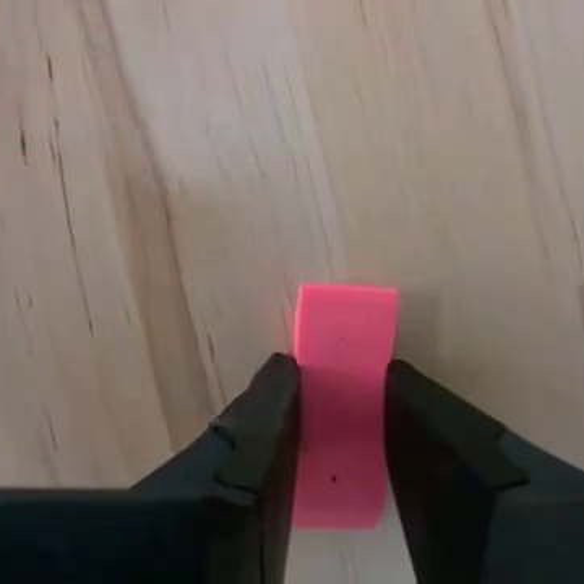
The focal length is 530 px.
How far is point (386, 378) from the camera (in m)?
0.10
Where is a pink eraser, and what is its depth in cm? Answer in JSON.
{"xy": [344, 365], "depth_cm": 9.5}
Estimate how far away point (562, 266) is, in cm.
11.8
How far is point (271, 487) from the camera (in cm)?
6.5
